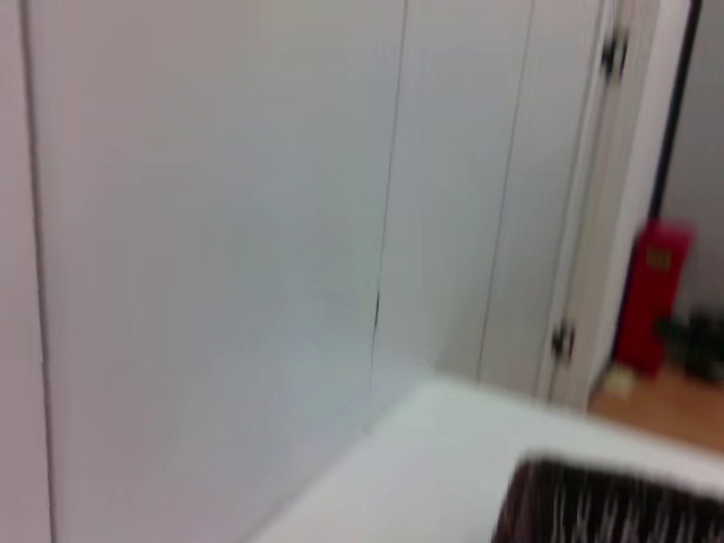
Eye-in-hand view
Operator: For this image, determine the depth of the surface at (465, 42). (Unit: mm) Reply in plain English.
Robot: 710 mm, roughly.
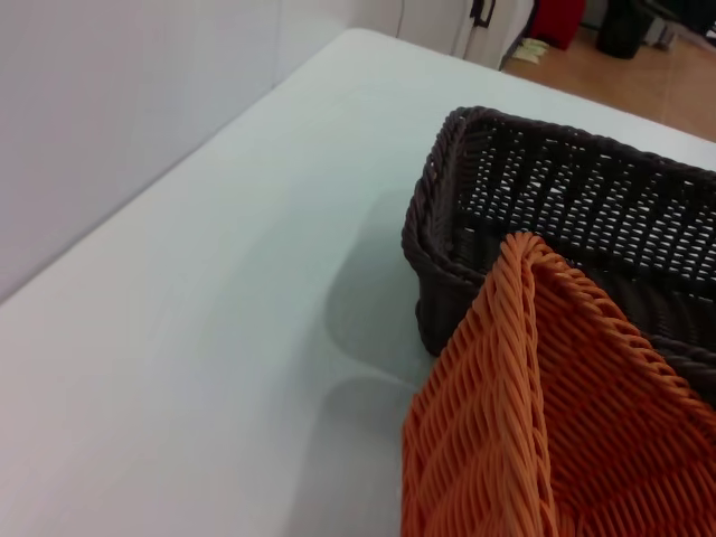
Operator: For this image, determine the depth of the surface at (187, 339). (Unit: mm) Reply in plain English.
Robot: 423 mm, roughly.
